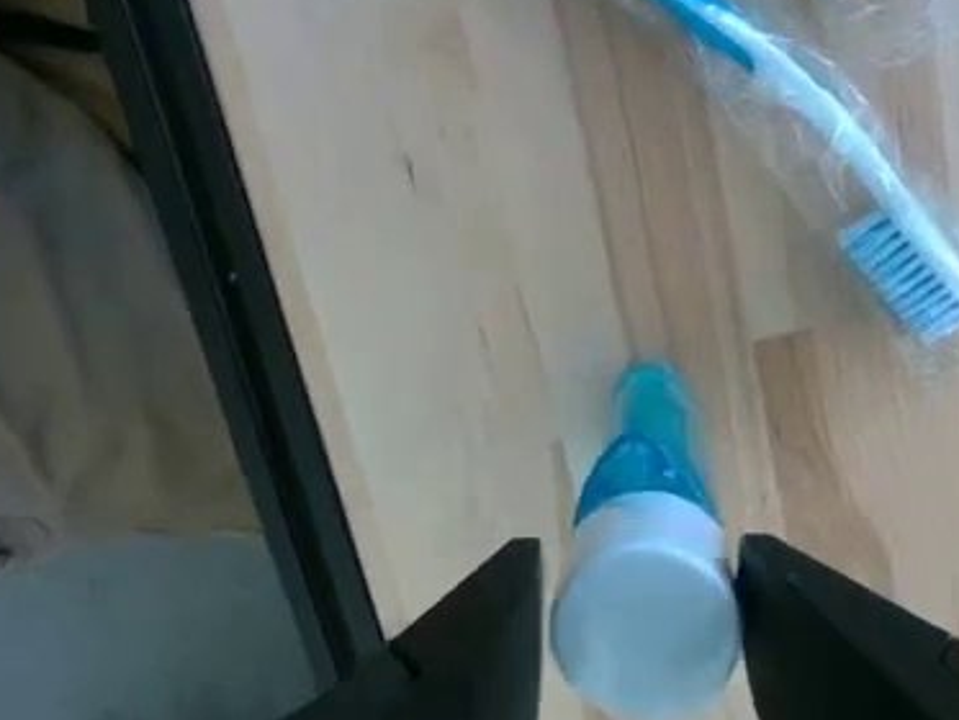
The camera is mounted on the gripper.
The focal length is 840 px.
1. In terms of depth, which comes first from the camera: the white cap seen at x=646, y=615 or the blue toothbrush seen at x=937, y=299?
The white cap is the nearer one.
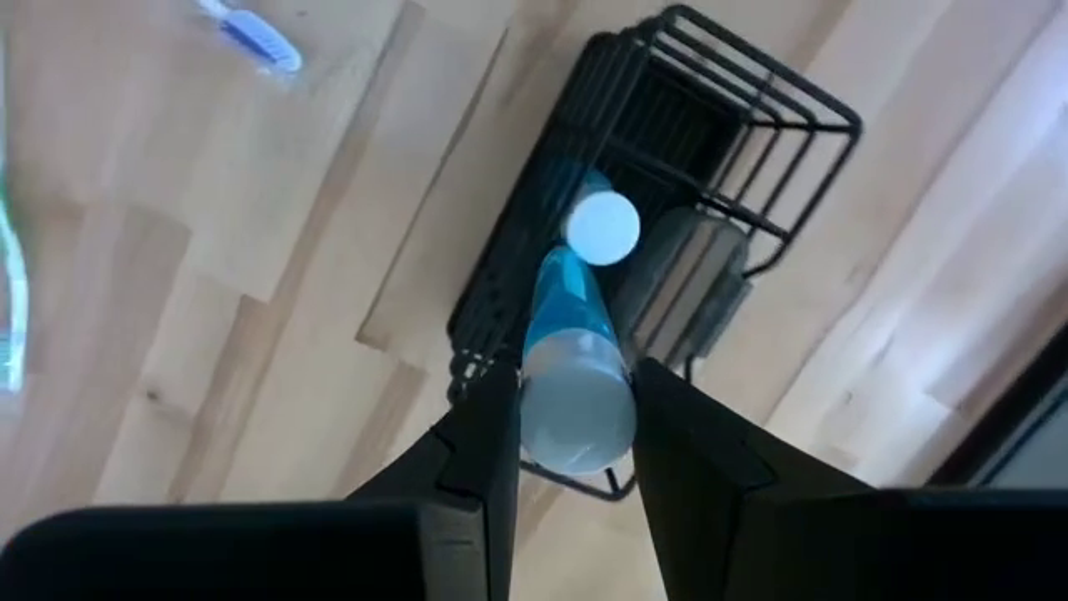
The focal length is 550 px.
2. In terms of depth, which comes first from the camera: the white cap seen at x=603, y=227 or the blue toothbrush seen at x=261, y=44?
The white cap is the nearer one.
